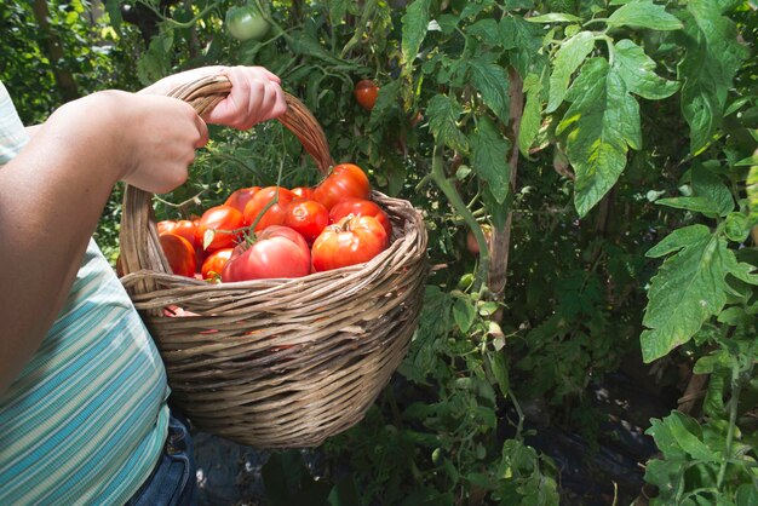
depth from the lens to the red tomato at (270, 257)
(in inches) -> 34.7 in
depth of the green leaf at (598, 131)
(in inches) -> 26.4 in
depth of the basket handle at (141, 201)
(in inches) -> 31.1 in
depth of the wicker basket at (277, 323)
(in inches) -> 31.2 in
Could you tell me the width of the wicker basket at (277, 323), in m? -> 0.309 m
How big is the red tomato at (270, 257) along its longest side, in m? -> 0.091 m
